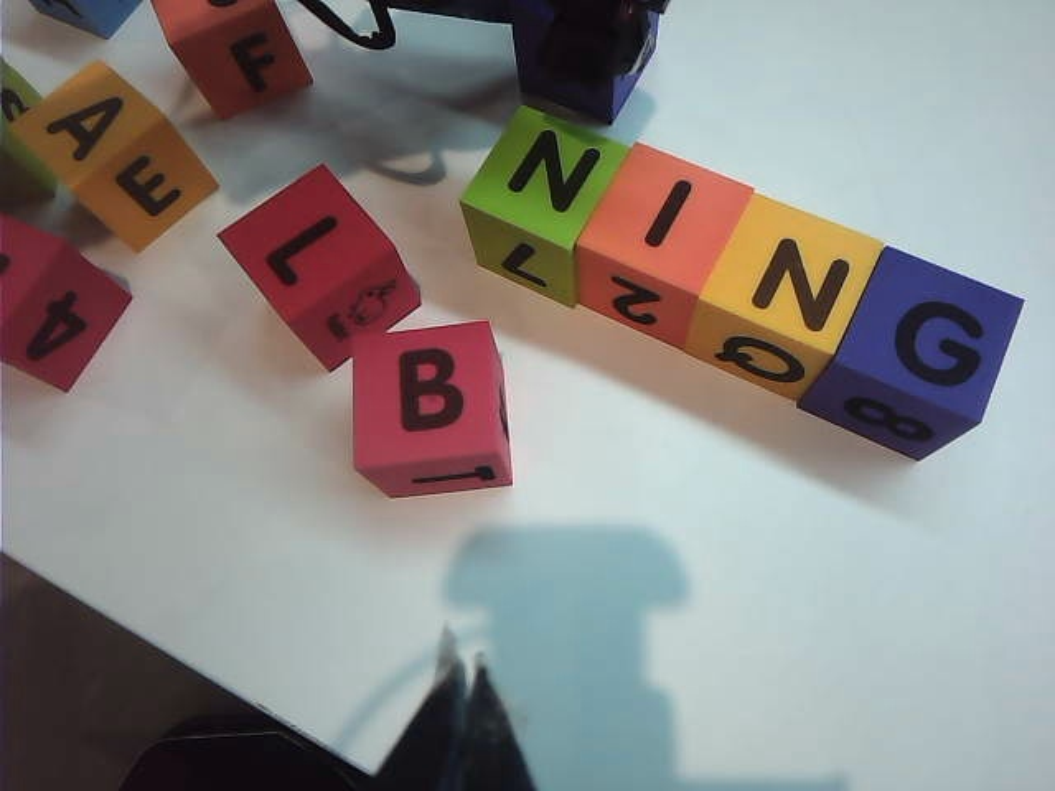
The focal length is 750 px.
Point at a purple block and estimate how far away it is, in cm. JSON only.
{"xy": [910, 378], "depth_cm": 25.5}
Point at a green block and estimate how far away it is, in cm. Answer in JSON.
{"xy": [536, 190], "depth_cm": 29.0}
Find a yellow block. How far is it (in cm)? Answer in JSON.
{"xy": [793, 271], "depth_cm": 27.2}
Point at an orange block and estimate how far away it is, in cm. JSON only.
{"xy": [661, 226], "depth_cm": 28.1}
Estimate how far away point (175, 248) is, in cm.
35.2
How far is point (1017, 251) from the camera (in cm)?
32.2
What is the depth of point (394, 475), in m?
0.27
